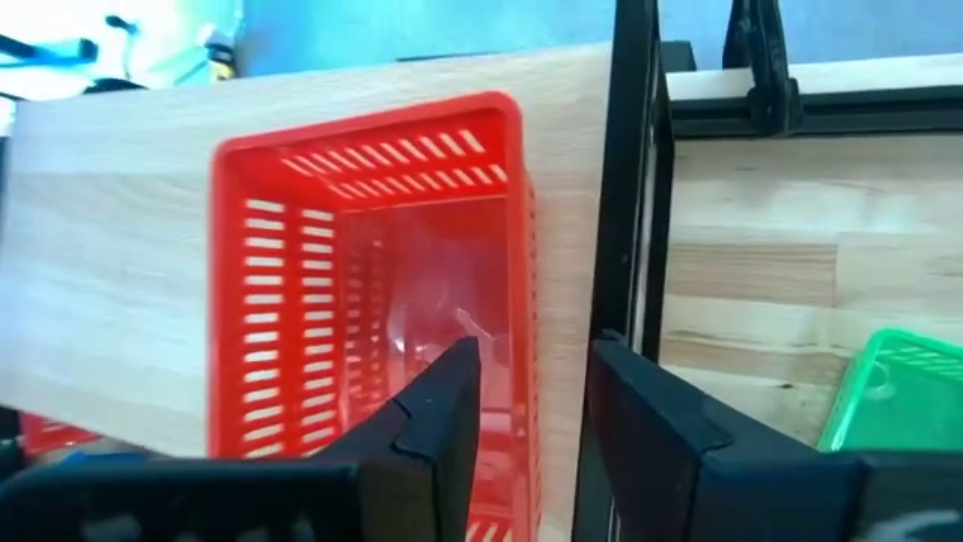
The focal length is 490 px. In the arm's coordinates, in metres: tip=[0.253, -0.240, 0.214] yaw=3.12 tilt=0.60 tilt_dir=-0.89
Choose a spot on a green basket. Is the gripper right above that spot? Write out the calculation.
Green basket: at (897, 408)
Where the gripper would land: (601, 342)
Offset right in the image ≈ 0.130 m
Offset up in the image ≈ -0.040 m
Image right, in the arm's axes = (cos(yaw), sin(yaw)) = (cos(3.12), sin(3.12)) = (-1.000, 0.022)
Image up, in the arm's axes = (-sin(yaw), cos(yaw)) = (-0.022, -1.000)
Move = offset right · image right + offset up · image up = 0.130 · (-1.000, 0.022) + (-0.040) · (-0.022, -1.000) = (-0.129, 0.043) m
Goal = tip + move = (0.253, -0.240) + (-0.129, 0.043) = (0.124, -0.197) m
Distance to move = √((-0.129)² + 0.043²) = 0.136 m
Lined up (within 0.02 m)? 0.136 ≥ 0.02, so no
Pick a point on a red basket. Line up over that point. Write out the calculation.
Red basket: at (372, 265)
Where the gripper would land: (601, 342)
Offset right in the image ≈ -0.094 m
Offset up in the image ≈ 0.030 m
Image right, in the arm's axes = (cos(yaw), sin(yaw)) = (cos(3.12), sin(3.12)) = (-1.000, 0.022)
Image up, in the arm's axes = (-sin(yaw), cos(yaw)) = (-0.022, -1.000)
Move = offset right · image right + offset up · image up = -0.094 · (-1.000, 0.022) + 0.030 · (-0.022, -1.000) = (0.093, -0.032) m
Goal = tip + move = (0.253, -0.240) + (0.093, -0.032) = (0.346, -0.272) m
Distance to move = √(0.093² + (-0.032)²) = 0.098 m
Lined up already (within 0.02 m)? 0.098 ≥ 0.02, so no
